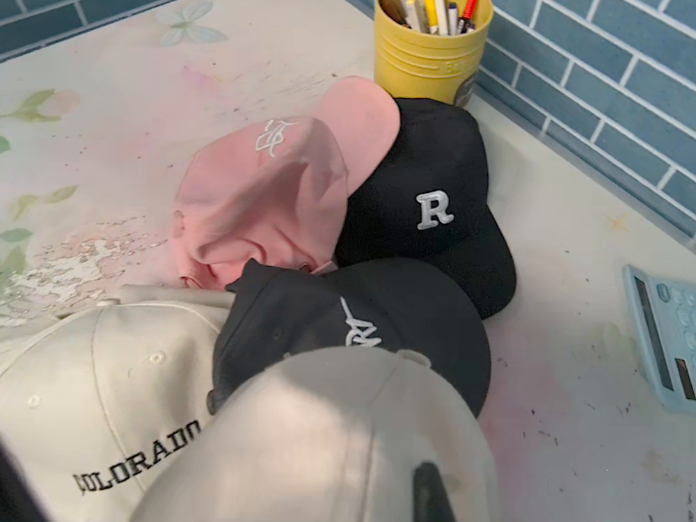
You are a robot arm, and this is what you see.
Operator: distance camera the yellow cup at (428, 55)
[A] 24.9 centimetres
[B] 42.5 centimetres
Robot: B
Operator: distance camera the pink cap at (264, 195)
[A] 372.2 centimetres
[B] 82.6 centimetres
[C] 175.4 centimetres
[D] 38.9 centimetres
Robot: D
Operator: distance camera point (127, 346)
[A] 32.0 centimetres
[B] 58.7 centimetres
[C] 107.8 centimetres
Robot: A
